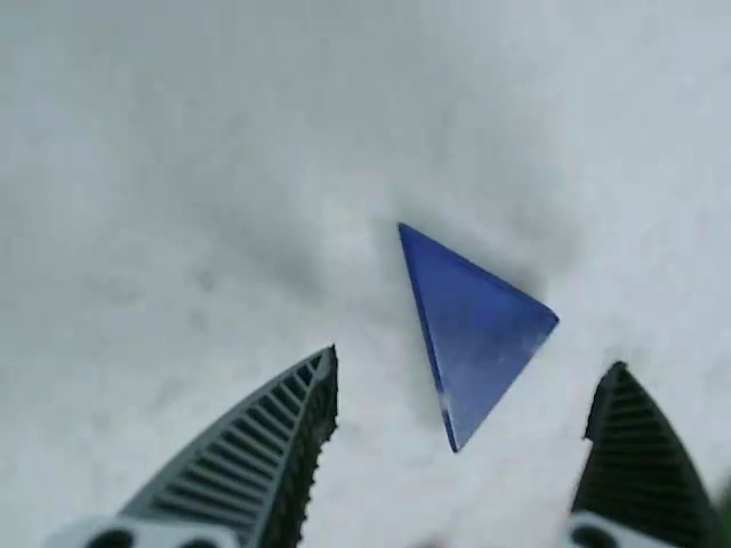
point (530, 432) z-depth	151 mm.
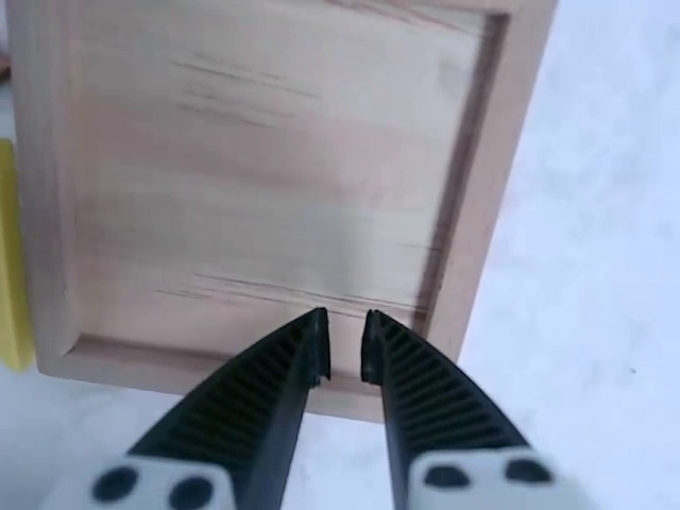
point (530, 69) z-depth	115 mm.
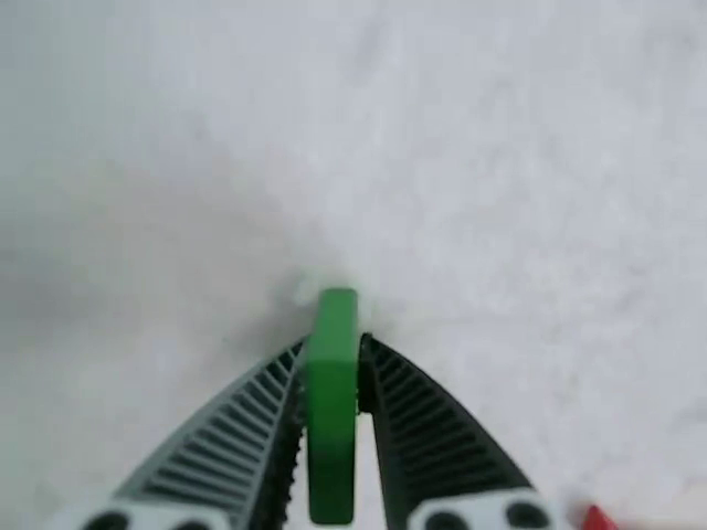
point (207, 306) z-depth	122 mm.
